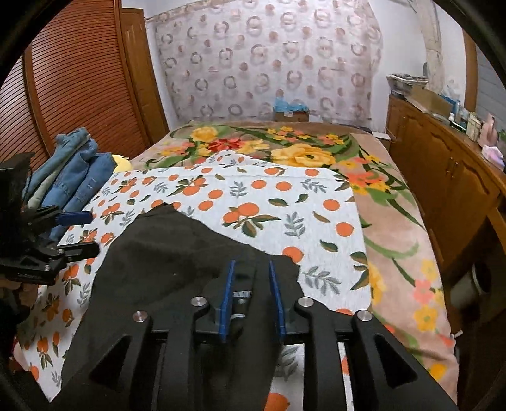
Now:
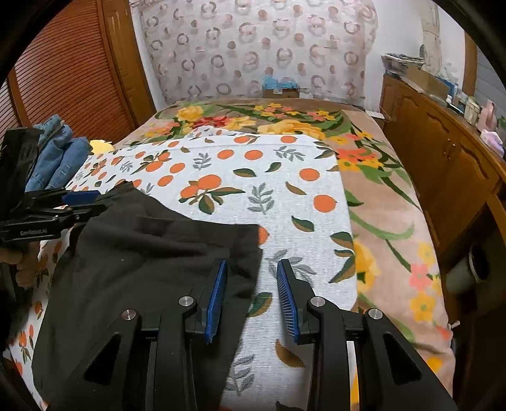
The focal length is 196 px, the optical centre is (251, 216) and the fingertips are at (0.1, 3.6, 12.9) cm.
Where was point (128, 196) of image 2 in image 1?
[172, 217]
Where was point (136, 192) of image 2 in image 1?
[178, 214]
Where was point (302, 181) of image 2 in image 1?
[326, 211]
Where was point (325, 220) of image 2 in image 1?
[345, 243]
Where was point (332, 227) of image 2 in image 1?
[351, 248]
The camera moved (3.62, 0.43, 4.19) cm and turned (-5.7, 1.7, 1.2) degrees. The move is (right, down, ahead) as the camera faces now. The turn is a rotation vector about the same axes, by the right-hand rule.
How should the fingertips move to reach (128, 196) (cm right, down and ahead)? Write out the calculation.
In image 1: (172, 217)
Lens distortion: too large to triangulate
Depth ≈ 19.2 cm
Right of the camera ≈ -14.1 cm
Down from the camera ≈ -2.3 cm
Offset = (right, down, depth) - fingertips = (-14.1, -2.3, 19.2) - (0.1, 3.6, 12.9) = (-14.2, -5.9, 6.3) cm
Between the fingers? no
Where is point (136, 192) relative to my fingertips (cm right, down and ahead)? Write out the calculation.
In image 1: (178, 214)
Lens distortion: too large to triangulate
Depth ≈ 20.1 cm
Right of the camera ≈ -13.5 cm
Down from the camera ≈ -2.8 cm
Offset = (right, down, depth) - fingertips = (-13.5, -2.8, 20.1) - (0.1, 3.6, 12.9) = (-13.6, -6.4, 7.2) cm
Between the fingers? no
